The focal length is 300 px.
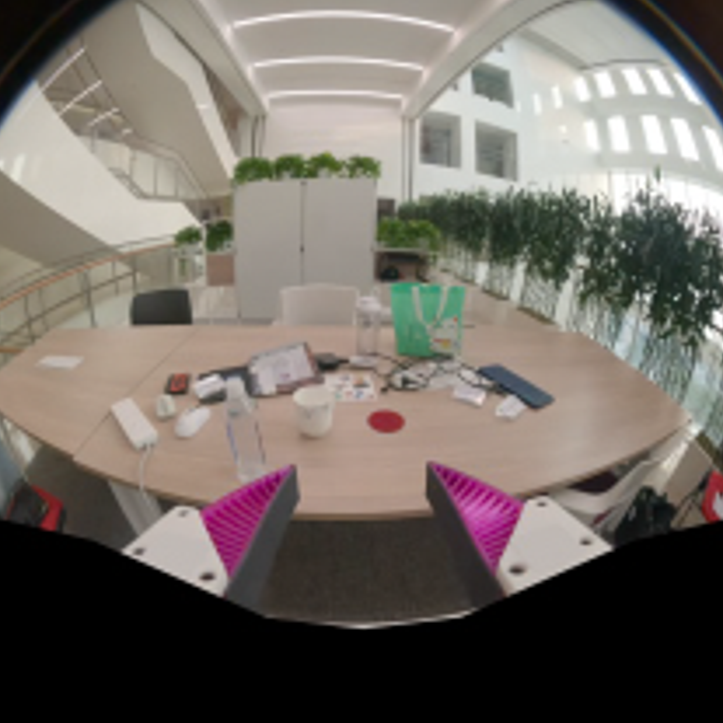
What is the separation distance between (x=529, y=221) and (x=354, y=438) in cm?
338.0

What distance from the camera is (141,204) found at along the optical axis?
10.384 feet

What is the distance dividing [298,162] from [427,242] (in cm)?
171.4

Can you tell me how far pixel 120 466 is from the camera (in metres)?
0.486

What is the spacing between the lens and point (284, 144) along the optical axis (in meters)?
5.964

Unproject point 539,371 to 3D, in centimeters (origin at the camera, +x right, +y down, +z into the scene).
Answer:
(67.1, 4.4, 101.2)

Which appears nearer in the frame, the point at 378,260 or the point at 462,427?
the point at 462,427

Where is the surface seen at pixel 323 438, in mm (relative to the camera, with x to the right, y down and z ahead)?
(-87, 175, 675)

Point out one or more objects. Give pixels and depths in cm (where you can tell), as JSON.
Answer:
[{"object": "clear bottle", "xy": [246, 431]}, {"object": "green bag", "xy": [427, 316], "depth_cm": 103.3}, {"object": "white cup", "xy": [316, 406], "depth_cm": 62.6}, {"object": "big round wooden table", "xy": [497, 434], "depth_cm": 69.0}]

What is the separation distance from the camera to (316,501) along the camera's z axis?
0.508 meters

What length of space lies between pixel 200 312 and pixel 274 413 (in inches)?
130.41

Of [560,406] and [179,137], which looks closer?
[560,406]

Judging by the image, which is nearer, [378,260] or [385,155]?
[378,260]

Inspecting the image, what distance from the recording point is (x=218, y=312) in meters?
3.453

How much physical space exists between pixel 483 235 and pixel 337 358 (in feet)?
12.340

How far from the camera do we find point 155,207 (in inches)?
141.76

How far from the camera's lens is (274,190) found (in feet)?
9.032

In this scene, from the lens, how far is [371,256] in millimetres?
3189
